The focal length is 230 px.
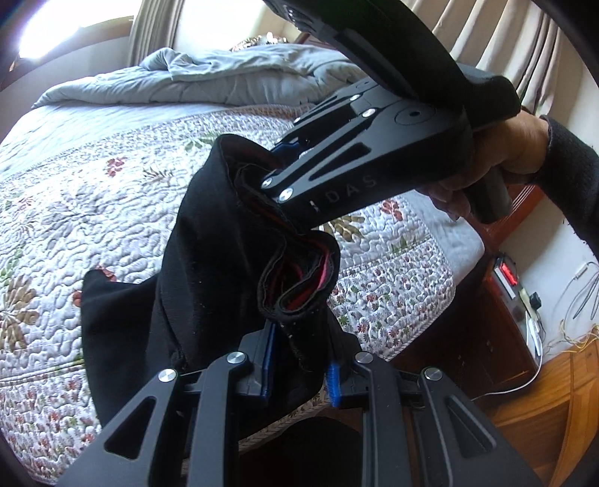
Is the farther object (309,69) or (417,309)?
(309,69)

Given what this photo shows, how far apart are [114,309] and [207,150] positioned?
0.409m

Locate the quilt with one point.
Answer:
(56,243)

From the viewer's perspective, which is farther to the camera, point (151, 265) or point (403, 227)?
point (403, 227)

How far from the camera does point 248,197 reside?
11.2 cm

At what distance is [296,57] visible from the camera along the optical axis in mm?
702

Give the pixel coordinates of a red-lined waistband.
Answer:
[303,284]

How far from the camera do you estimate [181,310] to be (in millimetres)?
120

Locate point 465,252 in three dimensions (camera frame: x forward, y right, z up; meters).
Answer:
(0.556, 0.498, 0.005)

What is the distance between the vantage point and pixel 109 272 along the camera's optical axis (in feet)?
0.767

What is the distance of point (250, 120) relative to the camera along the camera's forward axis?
0.613 metres

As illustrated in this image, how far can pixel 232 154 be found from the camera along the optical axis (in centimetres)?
12.9

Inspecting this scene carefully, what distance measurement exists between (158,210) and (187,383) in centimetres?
33.4

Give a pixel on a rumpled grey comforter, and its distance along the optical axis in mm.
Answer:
(210, 78), 601 mm

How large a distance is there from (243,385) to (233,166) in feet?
0.379

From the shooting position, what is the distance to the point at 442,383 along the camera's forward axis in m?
0.057

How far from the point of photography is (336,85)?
2.278 feet

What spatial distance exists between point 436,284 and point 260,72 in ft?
2.743

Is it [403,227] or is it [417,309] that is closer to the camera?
[417,309]

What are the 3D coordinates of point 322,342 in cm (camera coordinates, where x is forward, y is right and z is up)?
(9.0, 1.0, -3.6)
